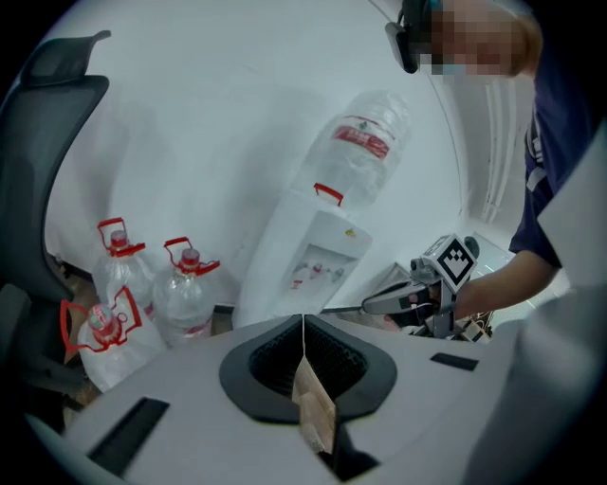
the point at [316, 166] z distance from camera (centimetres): 44.4
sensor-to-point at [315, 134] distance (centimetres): 48.9
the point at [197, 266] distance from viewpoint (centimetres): 41.2
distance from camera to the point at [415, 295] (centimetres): 17.5
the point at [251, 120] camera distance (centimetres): 38.7
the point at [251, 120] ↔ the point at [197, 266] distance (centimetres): 53.2
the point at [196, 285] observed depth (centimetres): 42.4
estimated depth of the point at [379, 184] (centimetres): 41.8
